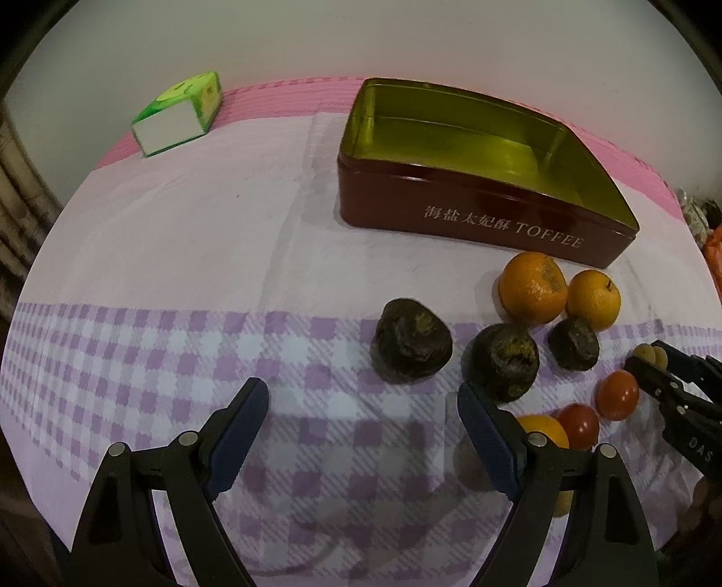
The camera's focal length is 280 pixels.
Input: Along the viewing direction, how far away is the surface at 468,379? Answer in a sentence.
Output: Measured from the camera, the surface at 468,379 is 5.2 inches away.
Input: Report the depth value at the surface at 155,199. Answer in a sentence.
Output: The range from the camera to the surface at 155,199 is 7.7 inches.
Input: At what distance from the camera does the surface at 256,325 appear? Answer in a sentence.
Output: Along the camera's viewing axis, the surface at 256,325 is 5.6 inches out.
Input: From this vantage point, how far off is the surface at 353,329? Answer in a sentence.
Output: The surface at 353,329 appears at a camera distance of 5.6 inches.
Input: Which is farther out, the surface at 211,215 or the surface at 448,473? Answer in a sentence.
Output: Of the surface at 211,215 and the surface at 448,473, the one farther from the camera is the surface at 211,215.
